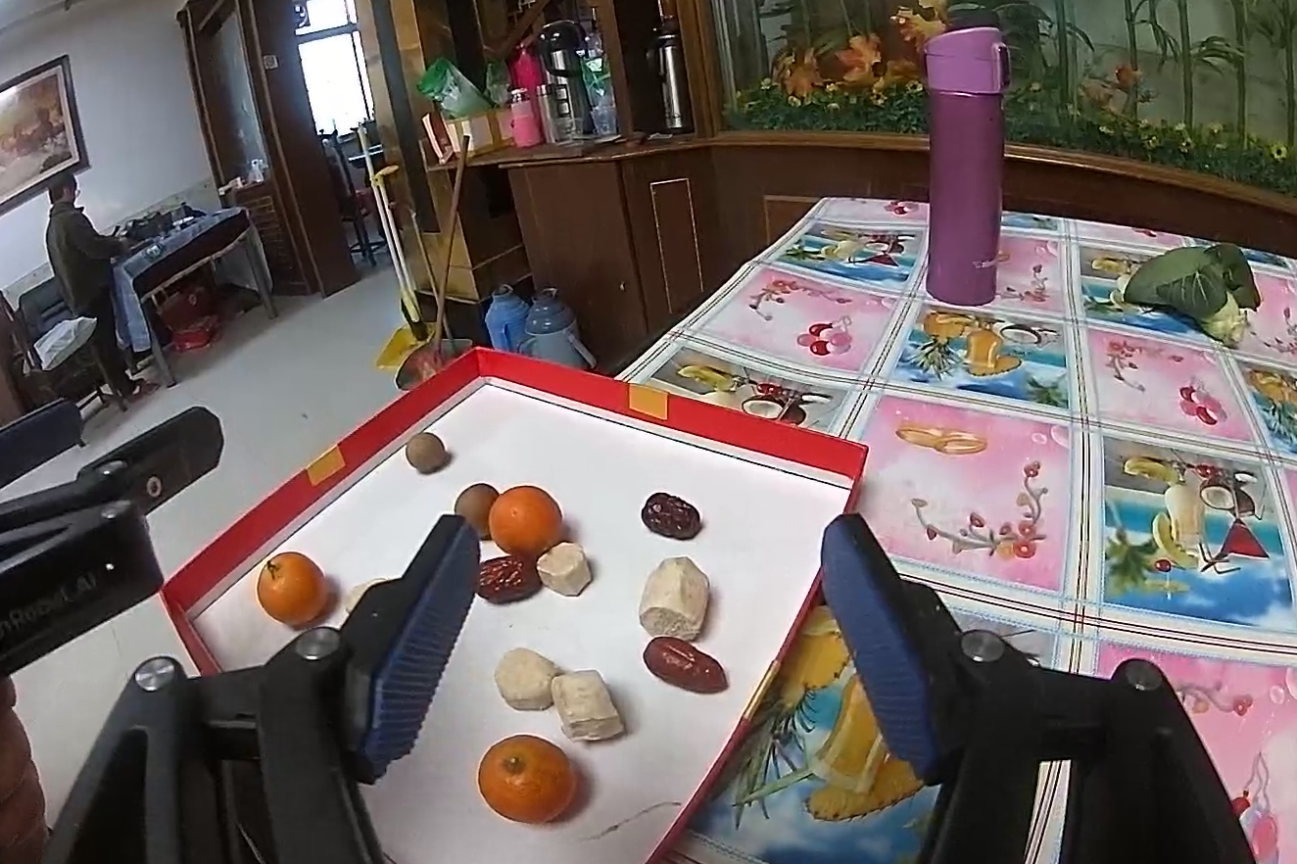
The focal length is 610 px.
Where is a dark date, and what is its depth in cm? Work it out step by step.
Position in the image: (667, 514)
Opposite edges: (644, 504), (698, 530)
Size in the image = √((698 − 644)² + (530 − 504)²) = 60 px
Physical size ≈ 2.7 cm
Depth = focal length × physical size / size in the image = 610 × 2.7 / 60 = 27.4 cm
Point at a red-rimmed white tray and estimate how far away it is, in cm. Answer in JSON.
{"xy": [428, 811], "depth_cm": 16.3}
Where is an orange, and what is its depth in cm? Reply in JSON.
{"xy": [526, 776], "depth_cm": 15.5}
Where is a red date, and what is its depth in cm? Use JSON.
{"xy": [673, 660], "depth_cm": 20.5}
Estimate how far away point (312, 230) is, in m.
3.257
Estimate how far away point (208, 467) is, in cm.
13.8
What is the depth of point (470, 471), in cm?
32.8
